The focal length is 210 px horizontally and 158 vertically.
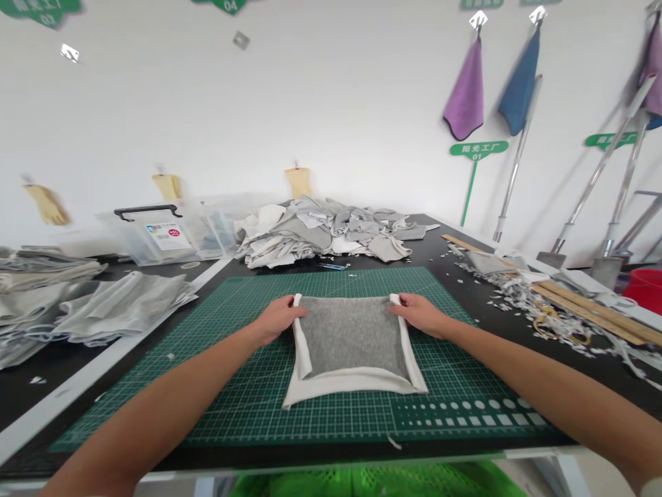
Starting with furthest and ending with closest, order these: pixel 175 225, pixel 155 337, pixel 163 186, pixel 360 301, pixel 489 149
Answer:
1. pixel 163 186
2. pixel 489 149
3. pixel 175 225
4. pixel 155 337
5. pixel 360 301

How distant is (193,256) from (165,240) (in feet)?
0.552

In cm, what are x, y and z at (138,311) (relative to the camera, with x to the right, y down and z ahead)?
(-44.3, 19.3, 51.6)

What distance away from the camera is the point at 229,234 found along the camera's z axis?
0.919 metres

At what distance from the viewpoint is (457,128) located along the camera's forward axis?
3.415ft

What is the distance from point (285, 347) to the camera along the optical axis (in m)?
0.392

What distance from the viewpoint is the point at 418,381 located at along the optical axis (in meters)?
0.280

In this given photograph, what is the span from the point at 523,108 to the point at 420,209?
75.9 centimetres

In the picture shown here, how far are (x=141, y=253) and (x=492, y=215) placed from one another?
1.916 meters

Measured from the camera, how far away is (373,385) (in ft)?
0.973

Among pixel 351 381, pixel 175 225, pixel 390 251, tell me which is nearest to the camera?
pixel 351 381

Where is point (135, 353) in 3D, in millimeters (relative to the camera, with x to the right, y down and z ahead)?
(-374, 268, 430)

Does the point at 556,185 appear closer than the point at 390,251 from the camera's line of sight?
No

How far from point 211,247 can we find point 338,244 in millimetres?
608

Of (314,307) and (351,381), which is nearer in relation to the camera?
(351,381)

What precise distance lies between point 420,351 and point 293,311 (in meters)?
0.233

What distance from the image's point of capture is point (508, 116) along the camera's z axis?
971mm

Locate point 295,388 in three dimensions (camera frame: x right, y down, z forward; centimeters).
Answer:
(-5.0, 26.4, 30.8)

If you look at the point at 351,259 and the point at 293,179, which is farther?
the point at 293,179

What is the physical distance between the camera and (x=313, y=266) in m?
0.775

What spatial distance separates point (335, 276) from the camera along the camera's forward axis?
2.069ft

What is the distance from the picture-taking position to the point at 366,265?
68.6 cm

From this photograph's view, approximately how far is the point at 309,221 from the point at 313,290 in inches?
13.44
